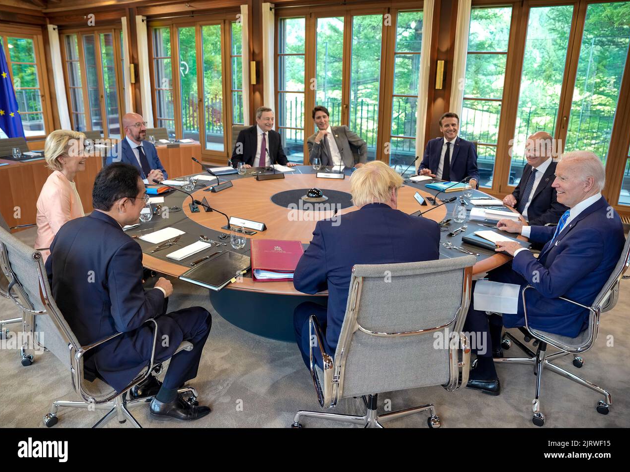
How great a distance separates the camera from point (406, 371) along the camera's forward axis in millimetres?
1838

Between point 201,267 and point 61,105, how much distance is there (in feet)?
31.5

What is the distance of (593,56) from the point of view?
5.46 m

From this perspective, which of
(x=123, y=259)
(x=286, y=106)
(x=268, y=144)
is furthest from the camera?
(x=286, y=106)

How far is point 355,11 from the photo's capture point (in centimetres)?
663

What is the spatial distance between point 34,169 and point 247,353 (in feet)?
12.6

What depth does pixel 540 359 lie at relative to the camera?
102 inches

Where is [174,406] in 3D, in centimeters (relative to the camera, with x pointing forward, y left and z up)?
(231, 72, -87)

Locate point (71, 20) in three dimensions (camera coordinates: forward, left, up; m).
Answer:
(9.32, 5.02, 4.44)

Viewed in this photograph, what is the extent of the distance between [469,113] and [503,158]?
2.62 feet

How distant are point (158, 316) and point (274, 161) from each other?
3.47 m

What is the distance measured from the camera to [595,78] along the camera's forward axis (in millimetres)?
5510

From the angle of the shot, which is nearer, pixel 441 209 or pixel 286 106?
pixel 441 209

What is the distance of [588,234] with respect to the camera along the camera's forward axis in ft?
7.04

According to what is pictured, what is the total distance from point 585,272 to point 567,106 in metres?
4.43

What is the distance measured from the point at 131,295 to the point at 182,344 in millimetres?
429

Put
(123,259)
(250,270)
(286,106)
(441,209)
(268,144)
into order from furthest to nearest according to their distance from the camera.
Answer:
(286,106), (268,144), (441,209), (250,270), (123,259)

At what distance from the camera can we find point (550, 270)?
223cm

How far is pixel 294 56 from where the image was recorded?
7402mm

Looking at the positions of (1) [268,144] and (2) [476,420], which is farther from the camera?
(1) [268,144]

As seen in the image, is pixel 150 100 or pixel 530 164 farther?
pixel 150 100
